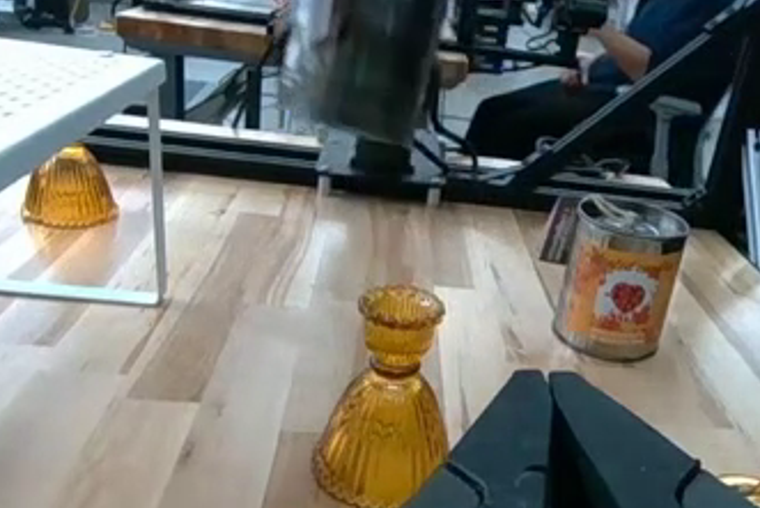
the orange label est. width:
6.3 cm
